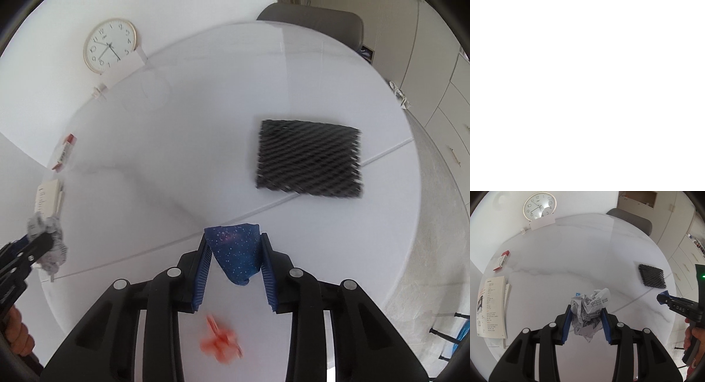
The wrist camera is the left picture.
The depth at the dark blue speckled wrapper at pixel (x=236, y=253) is 10 centimeters.
Given the spot at (x=190, y=46) and the orange scrap at pixel (x=220, y=344), the farther one from the lens is the spot at (x=190, y=46).
The depth at the spot at (x=214, y=39) is 45 centimeters.
Checking the spot at (x=249, y=131) against the spot at (x=85, y=150), the one with less depth is the spot at (x=249, y=131).
Between the spot at (x=114, y=126) and the spot at (x=95, y=187), the greater distance from the camera belongs to the spot at (x=114, y=126).
The depth at the spot at (x=145, y=115) is 33 centimeters.
